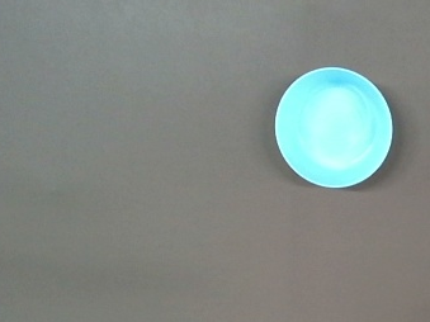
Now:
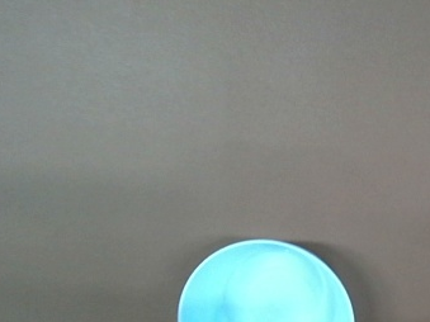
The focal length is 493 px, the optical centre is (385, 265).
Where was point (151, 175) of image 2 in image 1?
[254, 29]
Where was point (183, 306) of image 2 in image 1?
[277, 115]
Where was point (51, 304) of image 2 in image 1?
[178, 122]
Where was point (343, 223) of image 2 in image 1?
[383, 69]
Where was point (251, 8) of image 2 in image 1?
out of view
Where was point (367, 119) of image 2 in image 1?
out of view
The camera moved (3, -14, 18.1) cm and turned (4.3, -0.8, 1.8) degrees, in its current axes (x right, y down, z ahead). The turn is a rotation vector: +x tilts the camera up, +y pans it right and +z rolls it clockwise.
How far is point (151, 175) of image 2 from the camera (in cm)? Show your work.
Same point in image 1: (254, 29)
Lens distortion: small
Without the rotation = (254, 29) rotated by (-4.3, 0.8, -1.8) degrees = (259, 78)
Shift in x = 259 - 151 = 108 px
Pixels from centre = 259 - 385 = -126 px
Depth = (focal length × move right - pixels from centre × move ahead) / shift = (493 × 3 - (-126) × 18.1) / 108 = (1479 - (-2280.6)) / 108 = 3759.6 / 108 = 34.8 cm
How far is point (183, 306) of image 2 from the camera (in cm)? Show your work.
Same point in image 1: (277, 115)
Lens distortion: small
Without the rotation = (277, 115) rotated by (-4.3, 0.8, -1.8) degrees = (282, 158)
Shift in y = 158 - 306 = -148 px
Pixels from centre = 158 - 265 = -107 px
Depth = (focal length × move down - pixels from centre × move ahead) / shift = (493 × (-14) - (-107) × 18.1) / (-148) = (-6902 - (-1936.7)) / (-148) = -4965.3 / (-148) = 33.5 cm
